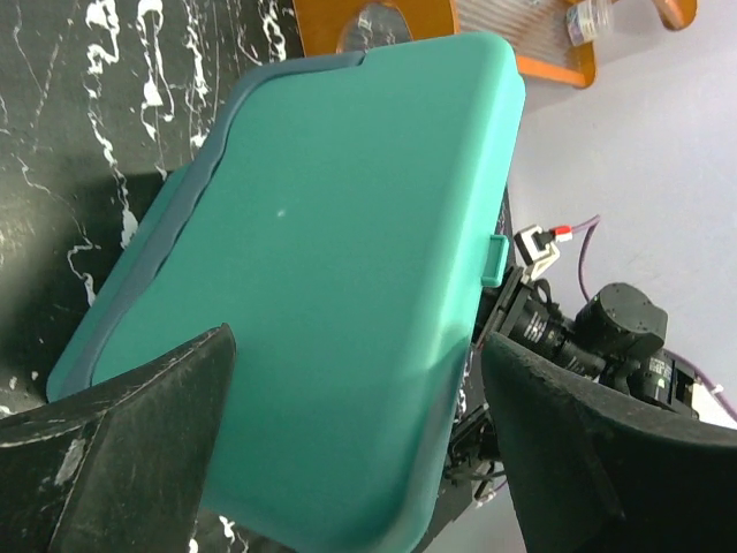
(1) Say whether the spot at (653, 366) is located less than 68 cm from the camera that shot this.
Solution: Yes
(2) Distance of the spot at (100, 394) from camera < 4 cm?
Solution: No
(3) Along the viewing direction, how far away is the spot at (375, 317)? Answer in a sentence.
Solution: The range from the camera to the spot at (375, 317) is 14.5 cm.
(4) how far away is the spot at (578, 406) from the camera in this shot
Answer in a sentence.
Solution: Seen from the camera, the spot at (578, 406) lies at a depth of 8.3 cm.
